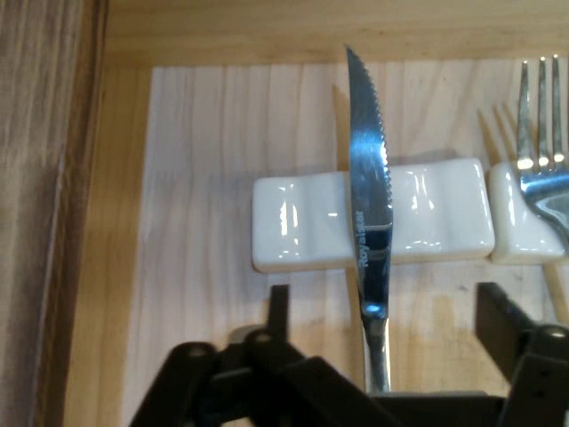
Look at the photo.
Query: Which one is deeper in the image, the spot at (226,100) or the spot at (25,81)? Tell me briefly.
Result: The spot at (226,100), I'd say.
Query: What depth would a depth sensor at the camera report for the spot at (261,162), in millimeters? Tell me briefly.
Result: Roughly 272 mm.
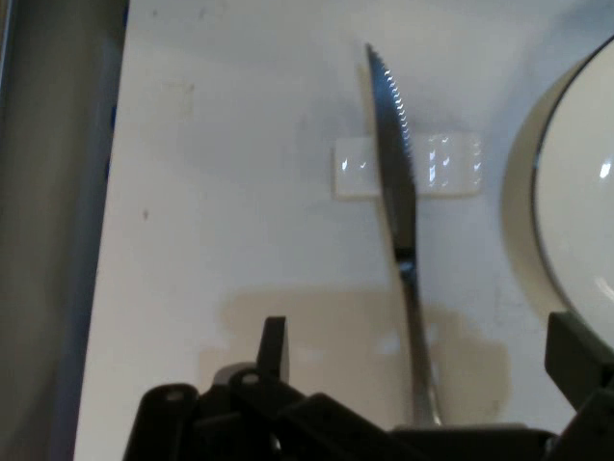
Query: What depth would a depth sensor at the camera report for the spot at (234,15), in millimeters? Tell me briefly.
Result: Roughly 335 mm.
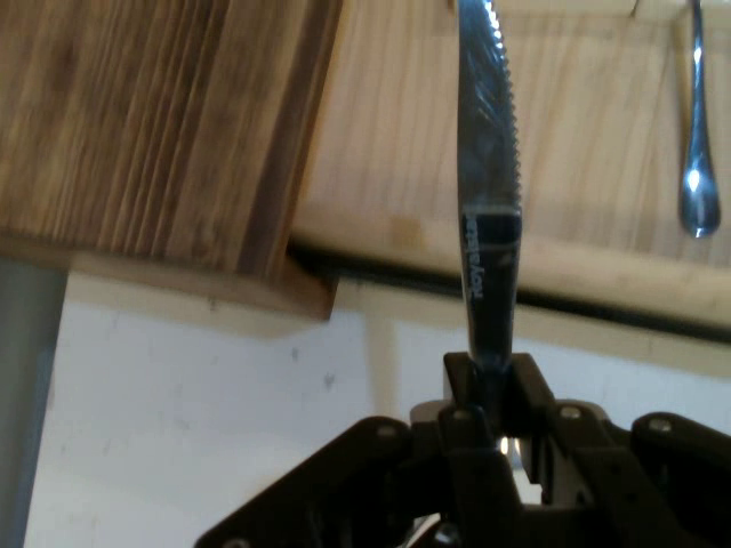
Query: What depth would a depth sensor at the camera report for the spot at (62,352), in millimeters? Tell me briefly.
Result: Roughly 455 mm.
